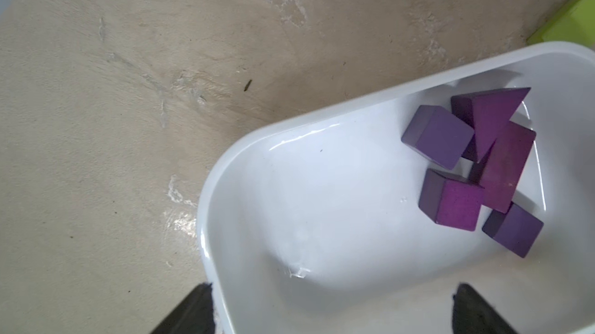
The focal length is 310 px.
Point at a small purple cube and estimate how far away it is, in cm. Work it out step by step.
Pixel: (451, 197)
Edge pixels: (445, 225), (457, 175)
Apparent span = √((457 - 445)² + (225 - 175)²) = 51 px
Actual span ≈ 3.2 cm
Depth = focal length · actual span / apparent span = 310 · 3.2 / 51 = 19.5 cm
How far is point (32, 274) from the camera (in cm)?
21.1
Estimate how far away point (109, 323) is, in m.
0.218
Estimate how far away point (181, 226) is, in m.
0.217
